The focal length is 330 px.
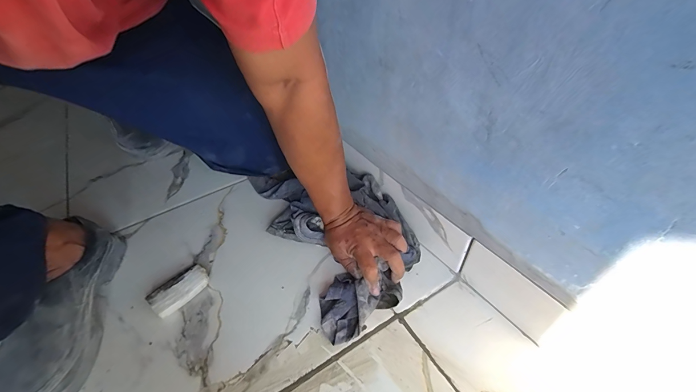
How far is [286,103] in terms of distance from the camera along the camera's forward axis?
0.36 metres

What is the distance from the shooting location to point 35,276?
15.14 inches

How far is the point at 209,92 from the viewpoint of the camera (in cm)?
45.4

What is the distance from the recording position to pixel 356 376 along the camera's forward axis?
0.41 m

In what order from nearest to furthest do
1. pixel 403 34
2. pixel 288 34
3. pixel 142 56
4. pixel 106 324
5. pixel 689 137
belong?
pixel 689 137 → pixel 288 34 → pixel 403 34 → pixel 142 56 → pixel 106 324

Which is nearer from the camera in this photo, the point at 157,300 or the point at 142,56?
the point at 142,56

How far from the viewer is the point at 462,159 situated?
38.9 cm

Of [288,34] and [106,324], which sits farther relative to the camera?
[106,324]

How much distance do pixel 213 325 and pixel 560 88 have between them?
0.49 meters

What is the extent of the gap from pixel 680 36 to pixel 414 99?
24.3 centimetres

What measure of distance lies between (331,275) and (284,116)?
255 millimetres

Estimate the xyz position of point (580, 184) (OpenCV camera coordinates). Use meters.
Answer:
(0.203, -0.010, 0.285)

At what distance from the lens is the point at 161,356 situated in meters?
0.43

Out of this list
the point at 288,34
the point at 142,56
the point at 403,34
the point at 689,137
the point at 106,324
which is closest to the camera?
the point at 689,137

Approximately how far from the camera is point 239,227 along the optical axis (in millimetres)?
589

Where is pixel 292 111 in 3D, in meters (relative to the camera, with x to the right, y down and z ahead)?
(-0.063, -0.096, 0.369)

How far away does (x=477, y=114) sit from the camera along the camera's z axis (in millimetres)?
341

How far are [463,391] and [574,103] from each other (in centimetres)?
33.5

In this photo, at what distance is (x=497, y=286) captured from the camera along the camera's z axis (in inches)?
17.31

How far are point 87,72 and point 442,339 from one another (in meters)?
0.57

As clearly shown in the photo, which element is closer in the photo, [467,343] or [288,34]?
[288,34]

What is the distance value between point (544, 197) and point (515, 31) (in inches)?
6.12

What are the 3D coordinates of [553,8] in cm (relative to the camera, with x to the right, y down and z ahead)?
(15.3, -14.0, 24.3)
